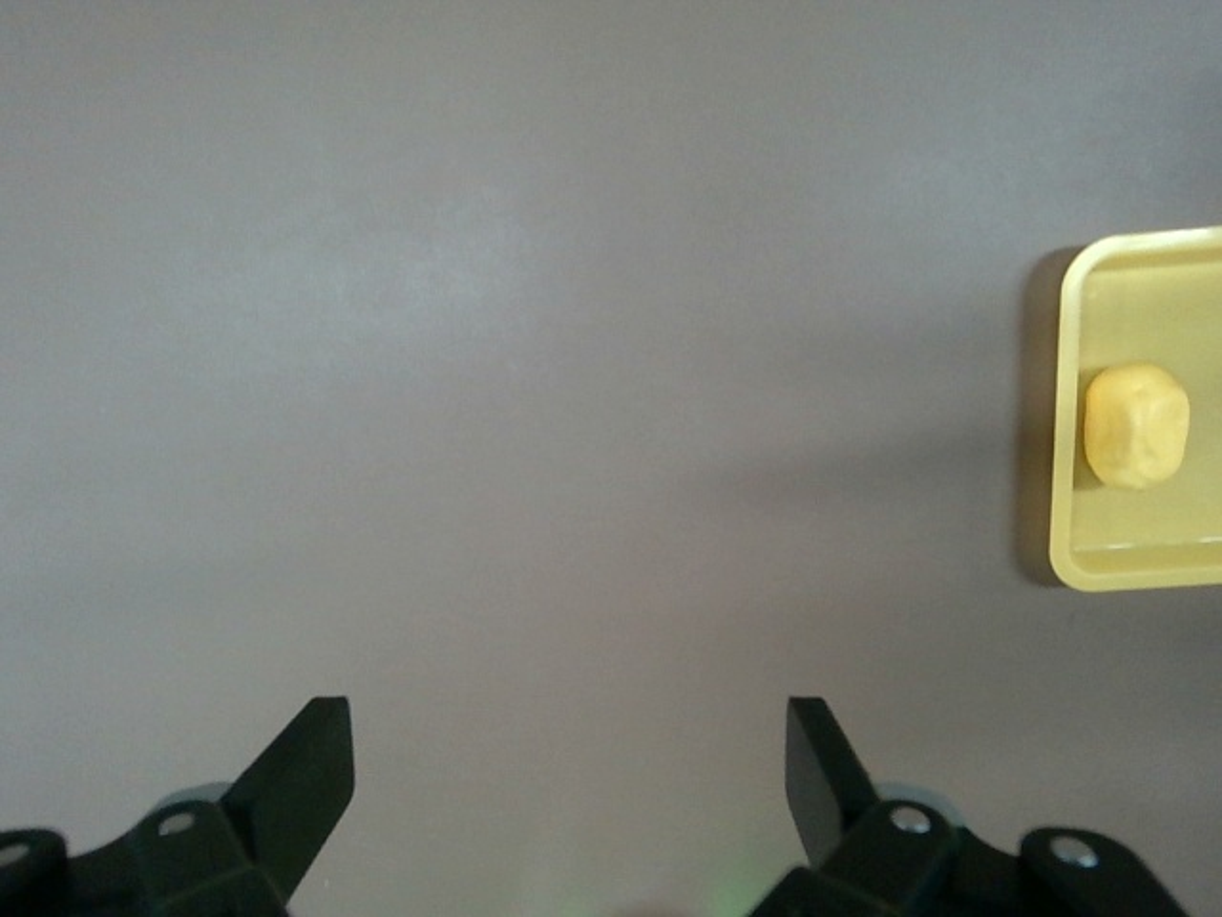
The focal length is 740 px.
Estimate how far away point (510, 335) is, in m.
0.565
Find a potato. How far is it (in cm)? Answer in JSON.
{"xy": [1135, 425], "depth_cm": 52.0}
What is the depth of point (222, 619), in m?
0.627
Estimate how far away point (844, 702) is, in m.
0.607
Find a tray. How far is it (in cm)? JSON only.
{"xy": [1070, 383], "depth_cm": 53.1}
